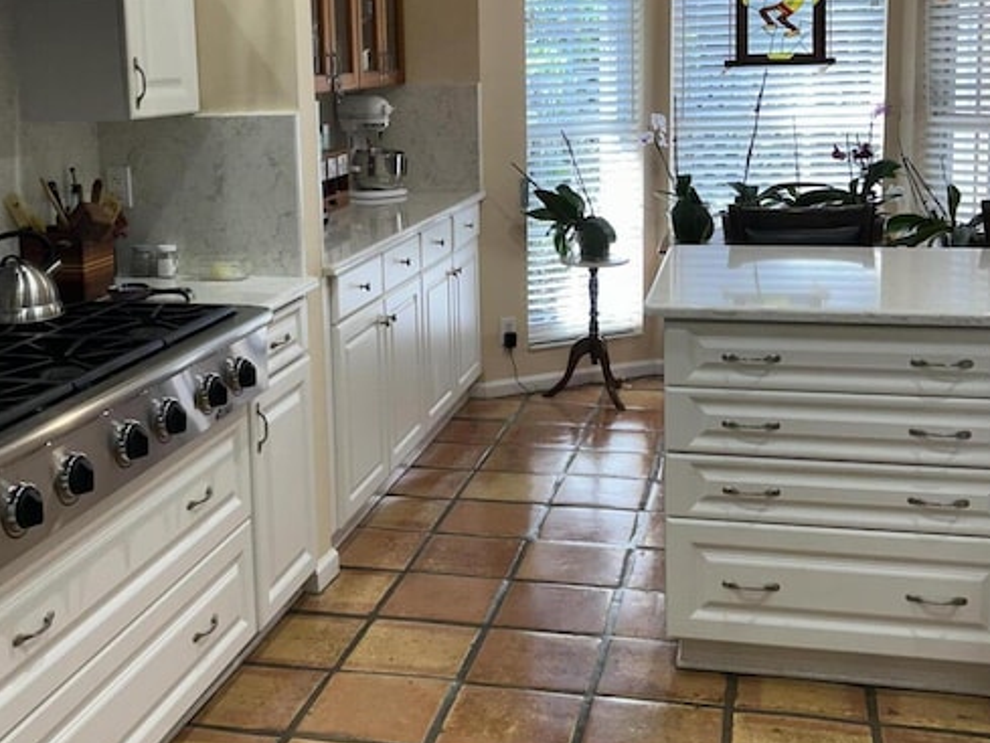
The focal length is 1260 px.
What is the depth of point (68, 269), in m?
3.084
